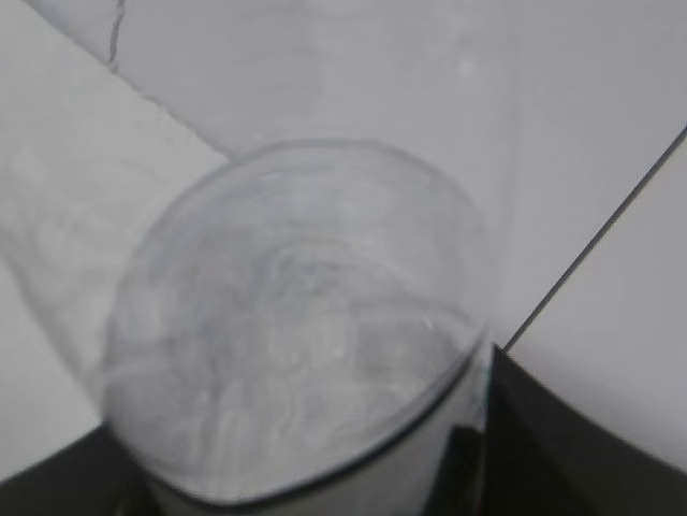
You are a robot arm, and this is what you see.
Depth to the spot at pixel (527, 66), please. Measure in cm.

30.4 cm

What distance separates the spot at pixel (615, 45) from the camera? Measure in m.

0.281 m

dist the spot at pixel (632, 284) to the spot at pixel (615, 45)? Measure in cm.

13.8 cm

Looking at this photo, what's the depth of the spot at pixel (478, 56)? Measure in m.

0.308 m

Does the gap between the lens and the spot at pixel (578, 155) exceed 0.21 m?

Yes

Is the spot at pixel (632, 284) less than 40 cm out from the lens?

Yes

